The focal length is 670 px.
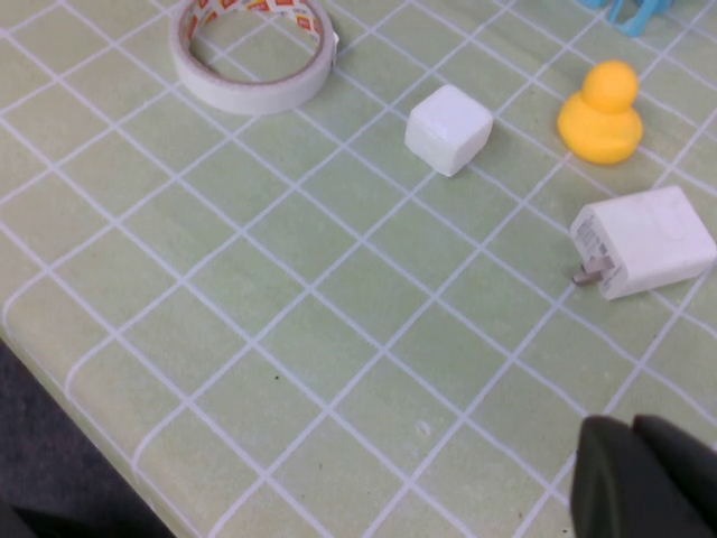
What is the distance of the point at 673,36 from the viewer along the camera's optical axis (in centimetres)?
46.2

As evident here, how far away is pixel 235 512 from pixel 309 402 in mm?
58

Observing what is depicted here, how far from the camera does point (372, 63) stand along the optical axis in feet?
1.41

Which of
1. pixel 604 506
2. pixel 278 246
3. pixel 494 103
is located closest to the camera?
pixel 604 506

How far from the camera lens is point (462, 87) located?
0.42 meters

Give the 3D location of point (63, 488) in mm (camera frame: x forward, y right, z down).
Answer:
(999, -418, 310)

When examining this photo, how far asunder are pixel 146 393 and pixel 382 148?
0.627ft

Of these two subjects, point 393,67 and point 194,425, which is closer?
point 194,425

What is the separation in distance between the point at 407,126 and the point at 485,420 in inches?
6.69

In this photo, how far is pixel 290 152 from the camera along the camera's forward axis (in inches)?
15.34

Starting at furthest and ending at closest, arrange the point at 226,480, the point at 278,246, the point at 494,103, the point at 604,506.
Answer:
the point at 494,103 > the point at 278,246 > the point at 226,480 > the point at 604,506

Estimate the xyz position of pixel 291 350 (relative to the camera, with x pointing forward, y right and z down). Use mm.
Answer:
(330, -28, 36)

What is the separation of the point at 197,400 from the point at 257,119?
17.4 cm

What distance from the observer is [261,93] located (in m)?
0.39

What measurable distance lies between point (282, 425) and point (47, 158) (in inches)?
7.87

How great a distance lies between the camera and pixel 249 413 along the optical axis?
31.2cm

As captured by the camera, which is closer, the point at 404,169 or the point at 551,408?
the point at 551,408

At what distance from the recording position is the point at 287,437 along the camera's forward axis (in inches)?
12.10

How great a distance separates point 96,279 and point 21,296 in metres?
0.04

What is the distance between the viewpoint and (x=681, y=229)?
346 millimetres

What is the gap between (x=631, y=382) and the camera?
0.33 metres

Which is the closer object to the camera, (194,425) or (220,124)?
(194,425)

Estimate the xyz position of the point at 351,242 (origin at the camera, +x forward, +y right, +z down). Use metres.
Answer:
(0.363, 0.001, -0.018)
